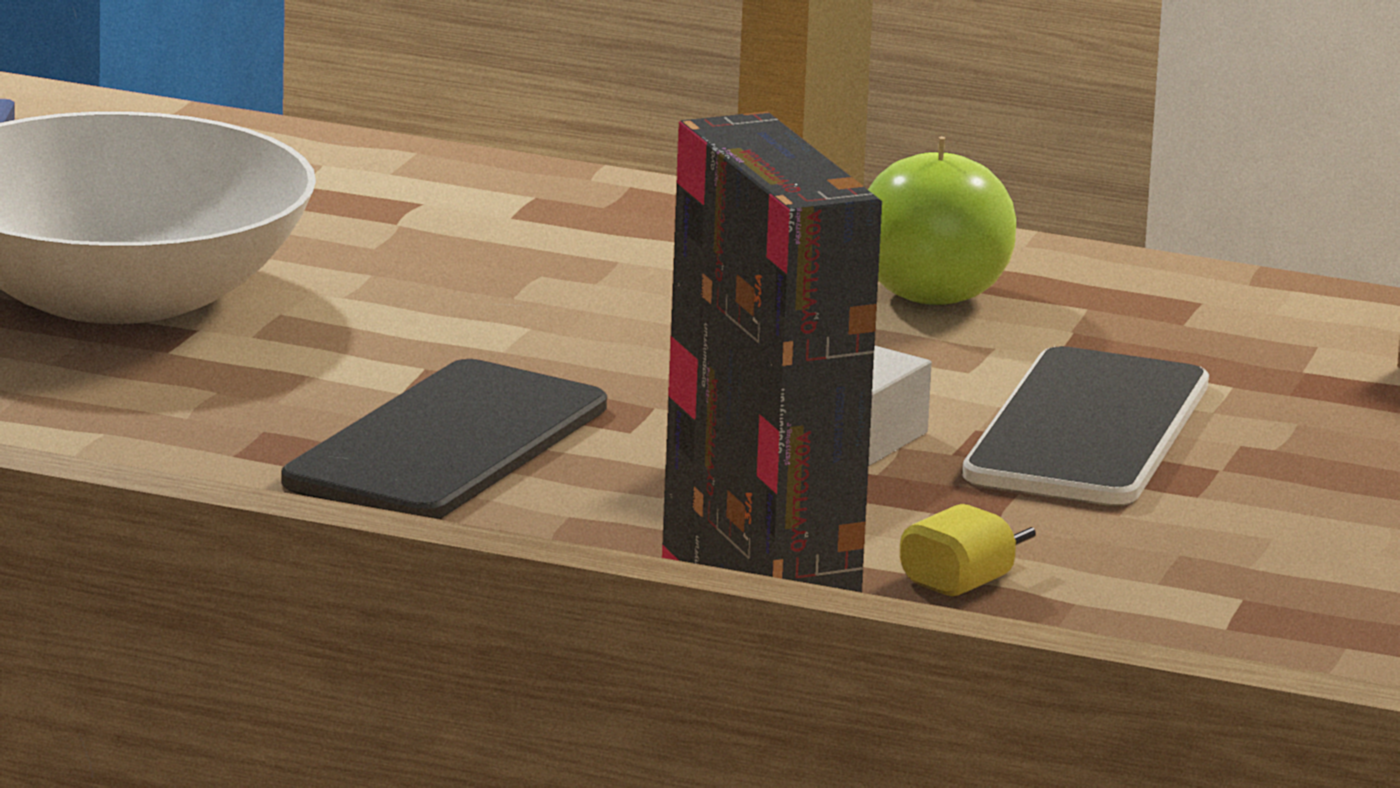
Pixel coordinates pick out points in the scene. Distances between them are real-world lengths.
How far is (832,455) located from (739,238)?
8.8 centimetres

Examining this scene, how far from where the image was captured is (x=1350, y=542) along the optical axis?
248.6 cm

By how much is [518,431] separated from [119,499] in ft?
1.167

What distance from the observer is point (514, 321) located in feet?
8.793

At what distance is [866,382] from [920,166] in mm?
403

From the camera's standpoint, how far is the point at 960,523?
2.423 m

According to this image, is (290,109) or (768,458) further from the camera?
(290,109)

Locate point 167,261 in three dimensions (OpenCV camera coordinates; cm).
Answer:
(-22.3, -5.5, 260.9)

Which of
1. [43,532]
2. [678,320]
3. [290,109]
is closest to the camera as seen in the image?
[43,532]

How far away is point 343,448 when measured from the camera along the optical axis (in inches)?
99.06

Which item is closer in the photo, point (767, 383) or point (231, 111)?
point (767, 383)

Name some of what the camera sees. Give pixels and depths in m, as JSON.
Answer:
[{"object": "plug", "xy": [959, 549], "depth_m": 2.408}, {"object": "bowl", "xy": [140, 198], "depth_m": 2.746}]

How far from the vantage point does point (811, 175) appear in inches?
90.70

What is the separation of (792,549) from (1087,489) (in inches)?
8.90

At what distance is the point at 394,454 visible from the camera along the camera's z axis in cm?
251.2

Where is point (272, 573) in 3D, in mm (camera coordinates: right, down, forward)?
(-151, 63, 2200)

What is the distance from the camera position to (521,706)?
7.166 feet

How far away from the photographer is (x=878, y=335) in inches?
105.55
